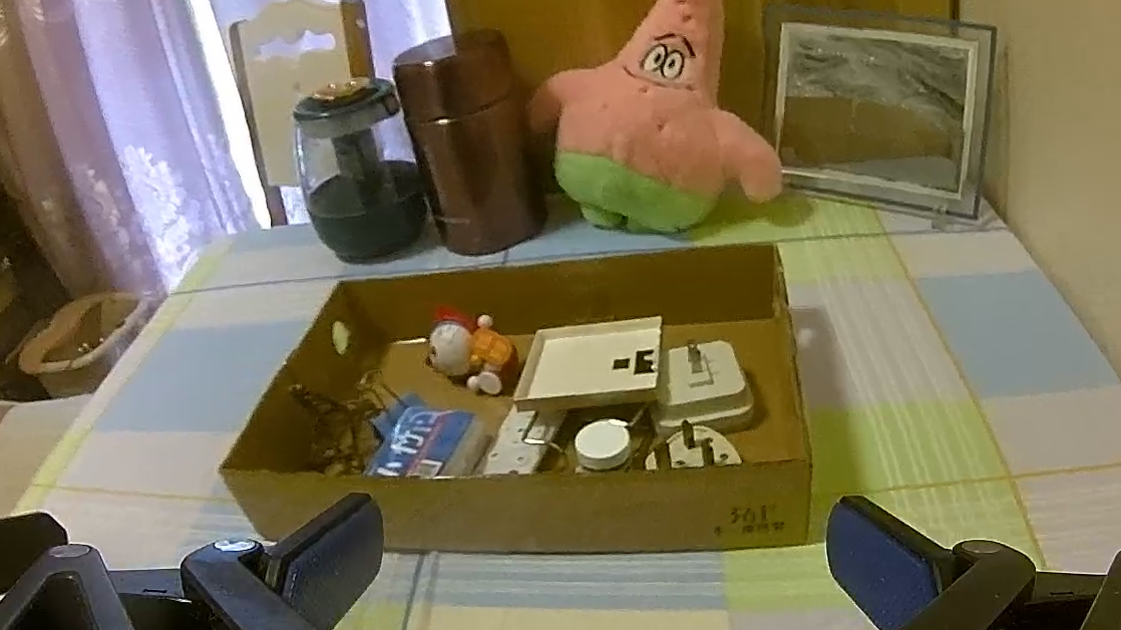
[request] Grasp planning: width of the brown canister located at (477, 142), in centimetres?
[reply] around 10.9 centimetres
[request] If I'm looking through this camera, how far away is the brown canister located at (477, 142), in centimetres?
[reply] around 64.8 centimetres
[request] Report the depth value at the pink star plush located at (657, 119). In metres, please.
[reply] around 0.607 metres
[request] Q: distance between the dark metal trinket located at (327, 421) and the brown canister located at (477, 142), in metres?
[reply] around 0.282 metres
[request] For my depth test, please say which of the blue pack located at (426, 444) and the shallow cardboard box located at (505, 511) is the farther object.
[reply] the blue pack
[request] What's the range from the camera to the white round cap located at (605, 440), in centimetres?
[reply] around 42.4 centimetres
